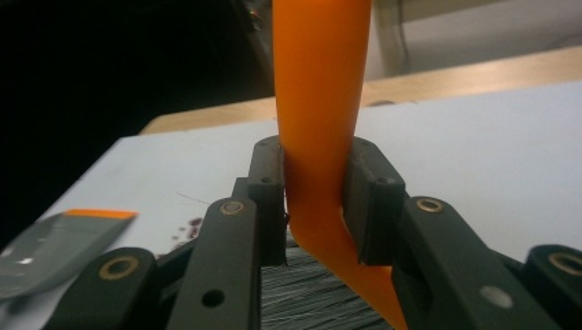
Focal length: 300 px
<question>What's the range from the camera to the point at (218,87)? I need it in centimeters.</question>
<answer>around 154.5cm</answer>
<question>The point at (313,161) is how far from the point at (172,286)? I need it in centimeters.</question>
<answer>around 5.0cm</answer>
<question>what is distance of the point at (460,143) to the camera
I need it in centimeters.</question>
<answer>around 29.8cm</answer>
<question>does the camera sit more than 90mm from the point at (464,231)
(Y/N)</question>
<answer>N</answer>
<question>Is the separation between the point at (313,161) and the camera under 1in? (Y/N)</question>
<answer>N</answer>
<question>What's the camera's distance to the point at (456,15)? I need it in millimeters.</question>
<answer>around 1253mm</answer>
